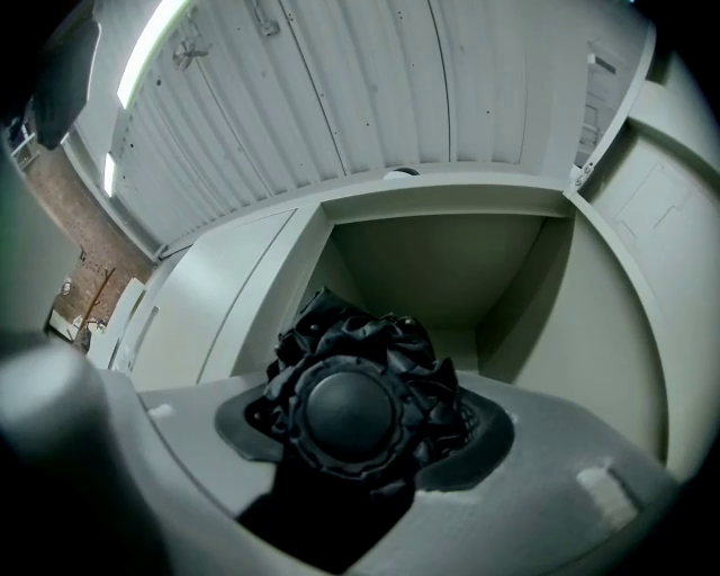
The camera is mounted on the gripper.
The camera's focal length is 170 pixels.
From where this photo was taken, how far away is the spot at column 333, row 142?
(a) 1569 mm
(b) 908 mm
b
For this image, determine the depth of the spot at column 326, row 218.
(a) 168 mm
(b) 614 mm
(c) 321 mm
a
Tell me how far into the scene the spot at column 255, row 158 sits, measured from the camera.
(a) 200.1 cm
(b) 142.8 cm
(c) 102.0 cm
c
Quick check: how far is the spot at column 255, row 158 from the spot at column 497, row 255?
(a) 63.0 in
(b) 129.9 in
a
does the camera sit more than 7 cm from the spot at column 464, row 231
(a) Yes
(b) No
a
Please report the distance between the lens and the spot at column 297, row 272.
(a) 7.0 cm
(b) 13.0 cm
b
